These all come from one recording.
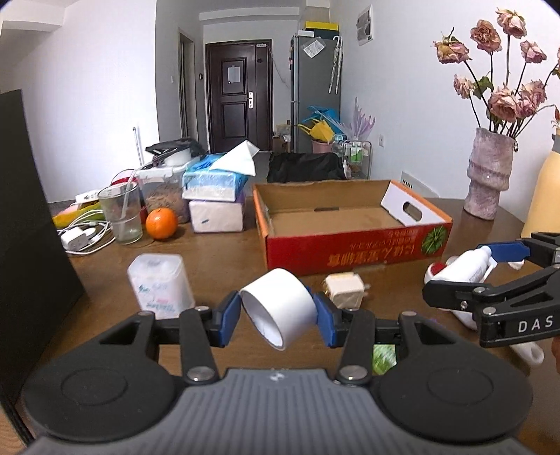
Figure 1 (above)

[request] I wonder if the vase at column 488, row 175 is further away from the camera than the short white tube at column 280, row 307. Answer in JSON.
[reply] {"result": true}
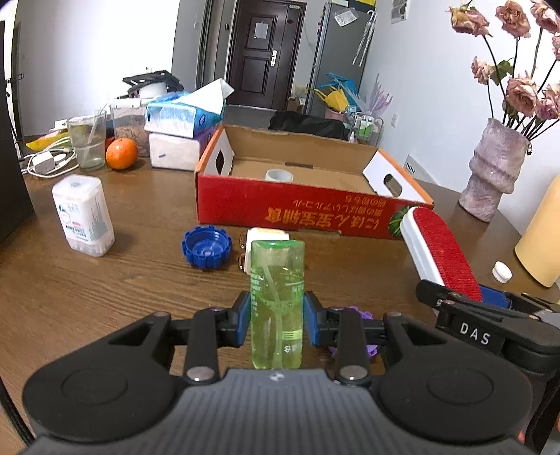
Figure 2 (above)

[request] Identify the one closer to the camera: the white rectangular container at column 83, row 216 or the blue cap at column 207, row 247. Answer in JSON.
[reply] {"result": "white rectangular container"}
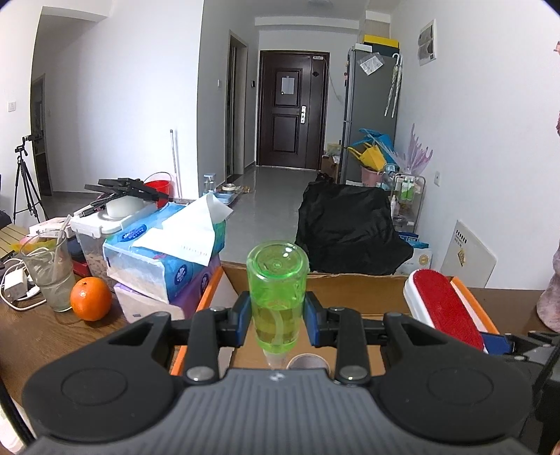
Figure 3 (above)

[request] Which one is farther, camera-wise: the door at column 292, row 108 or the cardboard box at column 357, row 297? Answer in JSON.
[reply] {"result": "door"}
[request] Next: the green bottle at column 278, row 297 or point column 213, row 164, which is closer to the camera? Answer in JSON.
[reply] {"result": "green bottle at column 278, row 297"}
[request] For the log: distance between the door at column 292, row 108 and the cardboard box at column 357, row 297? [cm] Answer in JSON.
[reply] {"result_cm": 437.6}
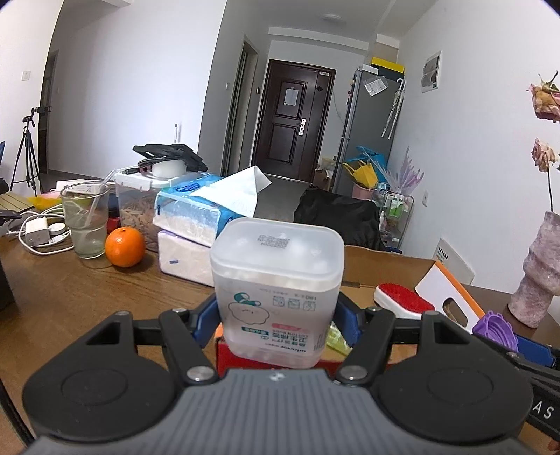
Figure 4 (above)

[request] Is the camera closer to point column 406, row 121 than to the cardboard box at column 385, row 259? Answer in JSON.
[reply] {"result": false}
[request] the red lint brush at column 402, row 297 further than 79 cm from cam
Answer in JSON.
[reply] {"result": false}
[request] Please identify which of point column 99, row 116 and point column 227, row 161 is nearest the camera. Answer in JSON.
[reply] {"result": "point column 99, row 116"}
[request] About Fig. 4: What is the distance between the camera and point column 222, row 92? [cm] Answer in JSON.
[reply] {"result_cm": 263.0}
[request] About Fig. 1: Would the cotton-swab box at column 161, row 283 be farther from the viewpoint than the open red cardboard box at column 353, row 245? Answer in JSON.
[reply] {"result": false}
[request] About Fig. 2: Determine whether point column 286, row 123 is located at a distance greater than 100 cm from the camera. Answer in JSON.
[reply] {"result": true}
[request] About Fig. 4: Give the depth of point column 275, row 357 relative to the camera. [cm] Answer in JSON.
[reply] {"result_cm": 13.5}
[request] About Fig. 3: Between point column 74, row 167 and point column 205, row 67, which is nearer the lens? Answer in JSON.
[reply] {"result": "point column 205, row 67"}
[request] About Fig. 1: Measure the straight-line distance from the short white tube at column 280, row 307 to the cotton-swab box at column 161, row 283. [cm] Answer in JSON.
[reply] {"result_cm": 17.7}
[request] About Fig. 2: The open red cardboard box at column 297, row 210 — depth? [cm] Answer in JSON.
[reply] {"result_cm": 31.8}
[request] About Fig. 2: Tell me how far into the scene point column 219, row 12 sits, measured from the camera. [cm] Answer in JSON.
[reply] {"result_cm": 278.7}
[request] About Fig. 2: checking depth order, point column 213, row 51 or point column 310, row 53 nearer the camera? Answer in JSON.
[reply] {"result": "point column 213, row 51"}
